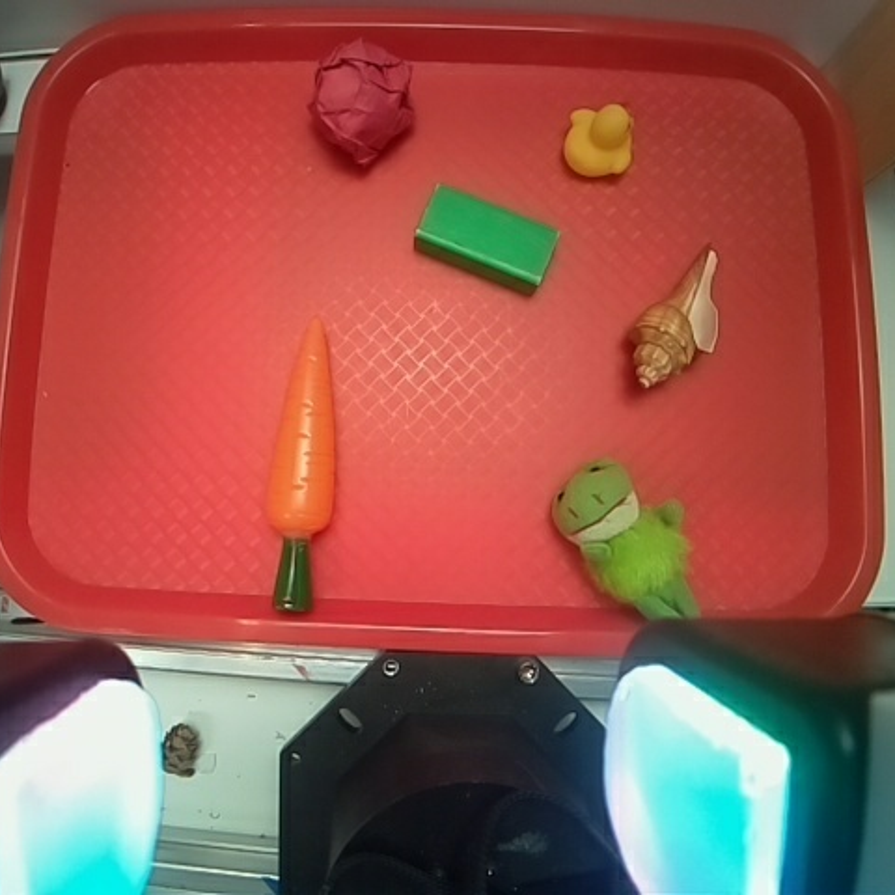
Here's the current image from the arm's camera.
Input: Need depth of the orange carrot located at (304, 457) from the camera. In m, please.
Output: 0.274 m
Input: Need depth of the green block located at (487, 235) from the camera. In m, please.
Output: 0.281 m
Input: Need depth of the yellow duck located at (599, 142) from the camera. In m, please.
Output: 0.280 m
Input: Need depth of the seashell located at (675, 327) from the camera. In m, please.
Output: 0.258 m
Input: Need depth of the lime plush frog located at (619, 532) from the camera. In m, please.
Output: 0.251 m
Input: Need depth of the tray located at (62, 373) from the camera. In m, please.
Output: 0.301 m
